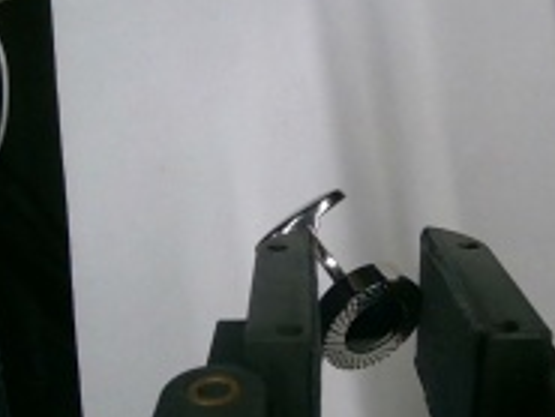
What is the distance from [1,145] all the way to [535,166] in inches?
8.81

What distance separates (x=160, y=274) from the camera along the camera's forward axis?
0.609 ft

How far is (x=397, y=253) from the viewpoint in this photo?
182mm

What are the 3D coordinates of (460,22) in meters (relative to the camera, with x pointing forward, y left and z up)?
(0.195, -0.055, 0.056)

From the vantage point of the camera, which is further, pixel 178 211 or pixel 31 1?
pixel 31 1

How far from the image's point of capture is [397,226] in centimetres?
18.3

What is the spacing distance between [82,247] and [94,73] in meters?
0.053

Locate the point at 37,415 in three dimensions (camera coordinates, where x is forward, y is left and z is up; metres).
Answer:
(0.263, 0.096, -0.083)

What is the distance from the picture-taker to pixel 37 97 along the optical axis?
0.306 metres

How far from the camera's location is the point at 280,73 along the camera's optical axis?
196mm

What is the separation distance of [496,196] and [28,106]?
0.216m

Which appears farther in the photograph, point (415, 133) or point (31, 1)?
point (31, 1)

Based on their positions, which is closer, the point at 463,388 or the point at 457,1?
the point at 463,388

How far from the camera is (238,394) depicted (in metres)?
0.068

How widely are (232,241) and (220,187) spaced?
0.64 inches

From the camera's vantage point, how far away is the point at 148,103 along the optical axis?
19.7 centimetres

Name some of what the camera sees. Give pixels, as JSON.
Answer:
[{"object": "silver cufflink", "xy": [361, 313]}]

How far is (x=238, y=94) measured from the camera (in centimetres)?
19.5
